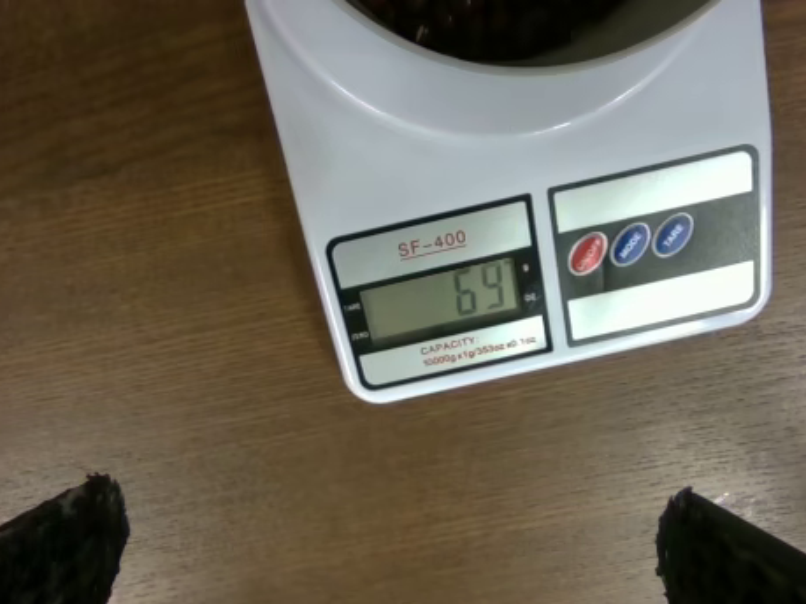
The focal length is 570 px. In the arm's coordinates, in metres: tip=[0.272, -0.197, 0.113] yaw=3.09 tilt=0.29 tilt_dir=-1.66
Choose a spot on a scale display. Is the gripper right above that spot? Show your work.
Scale display: at (446, 304)
Going straight down, the gripper lands at: (397, 363)
Offset right in the picture ~ 0.016 m
Offset up in the picture ~ 0.022 m
Picture right, in the arm's axes = (cos(yaw), sin(yaw)) = (cos(3.09), sin(3.09)) = (-0.999, 0.052)
Picture up, in the arm's axes = (-sin(yaw), cos(yaw)) = (-0.052, -0.999)
Move = offset right * picture right + offset up * picture up = 0.016 * (-0.999, 0.052) + 0.022 * (-0.052, -0.999) = (-0.017, -0.021) m
Goal = tip + move = (0.272, -0.197) + (-0.017, -0.021) = (0.255, -0.218) m
Length of the move = sqrt((-0.017)**2 + (-0.021)**2) = 0.027 m
Lined up (within 0.02 m)? 0.027 >= 0.02, so no
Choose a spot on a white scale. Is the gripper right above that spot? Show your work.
White scale: at (367, 106)
Going straight down, the gripper lands at: (397, 363)
Offset right in the picture ~ -0.010 m
Offset up in the picture ~ 0.084 m
Picture right, in the arm's axes = (cos(yaw), sin(yaw)) = (cos(3.09), sin(3.09)) = (-0.999, 0.052)
Picture up, in the arm's axes = (-sin(yaw), cos(yaw)) = (-0.052, -0.999)
Move = offset right * picture right + offset up * picture up = -0.010 * (-0.999, 0.052) + 0.084 * (-0.052, -0.999) = (0.006, -0.084) m
Goal = tip + move = (0.272, -0.197) + (0.006, -0.084) = (0.278, -0.281) m
Length of the move = sqrt(0.006**2 + (-0.084)**2) = 0.084 m
Lined up (within 0.02 m)? 0.084 >= 0.02, so no
